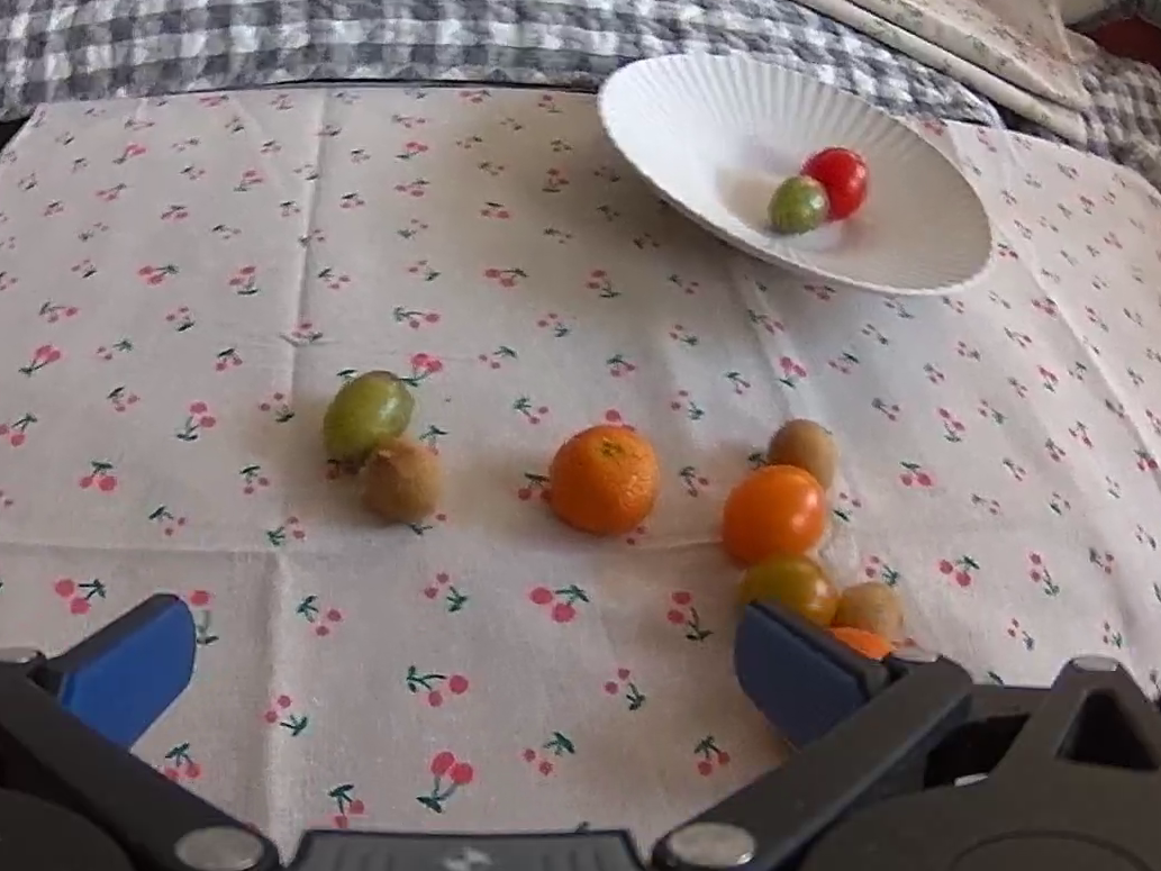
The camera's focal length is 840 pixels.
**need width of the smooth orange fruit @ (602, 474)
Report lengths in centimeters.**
3.6 centimeters

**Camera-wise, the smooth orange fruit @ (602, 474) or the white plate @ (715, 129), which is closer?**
the smooth orange fruit

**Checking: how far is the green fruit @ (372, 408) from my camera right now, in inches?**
11.0 inches

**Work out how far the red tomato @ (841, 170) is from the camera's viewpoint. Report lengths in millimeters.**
389 millimeters

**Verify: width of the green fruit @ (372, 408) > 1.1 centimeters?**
yes

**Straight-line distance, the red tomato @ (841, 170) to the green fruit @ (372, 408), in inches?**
11.0 inches

